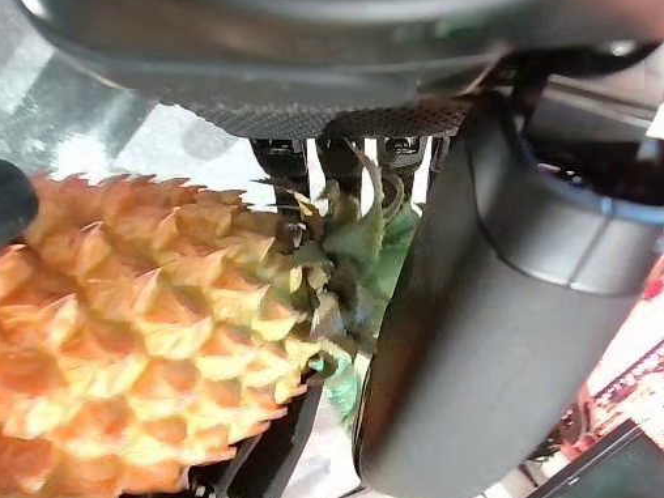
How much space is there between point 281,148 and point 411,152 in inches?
1.54

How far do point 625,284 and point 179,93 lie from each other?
68mm

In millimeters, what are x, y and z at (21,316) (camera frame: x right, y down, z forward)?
(-67, 15, 92)

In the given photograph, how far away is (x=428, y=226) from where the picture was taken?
2.62 inches

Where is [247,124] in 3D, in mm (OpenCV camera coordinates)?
(-20, -30, 97)

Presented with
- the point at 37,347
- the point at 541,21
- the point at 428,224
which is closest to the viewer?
the point at 541,21

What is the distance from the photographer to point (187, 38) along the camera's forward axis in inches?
1.92

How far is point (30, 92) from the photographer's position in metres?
0.244

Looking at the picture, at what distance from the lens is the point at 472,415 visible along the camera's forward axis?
67 millimetres

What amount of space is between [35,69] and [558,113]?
0.288 metres

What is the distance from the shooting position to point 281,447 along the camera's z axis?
13.4 cm

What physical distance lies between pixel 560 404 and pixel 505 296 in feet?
0.090

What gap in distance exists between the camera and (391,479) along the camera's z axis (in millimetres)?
86

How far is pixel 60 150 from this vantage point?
270 millimetres

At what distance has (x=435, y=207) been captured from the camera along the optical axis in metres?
0.064

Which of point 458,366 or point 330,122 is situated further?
point 330,122

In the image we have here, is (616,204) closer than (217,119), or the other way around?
(616,204)

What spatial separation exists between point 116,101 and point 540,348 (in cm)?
28.5

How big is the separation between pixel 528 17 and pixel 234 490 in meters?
0.146

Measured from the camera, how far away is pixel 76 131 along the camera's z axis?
26.5 centimetres

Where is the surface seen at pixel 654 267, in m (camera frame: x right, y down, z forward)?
(0.044, 0.003, 0.050)

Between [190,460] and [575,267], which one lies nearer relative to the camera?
[575,267]

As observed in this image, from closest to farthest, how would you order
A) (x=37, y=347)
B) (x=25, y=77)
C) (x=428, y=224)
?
(x=428, y=224) < (x=37, y=347) < (x=25, y=77)
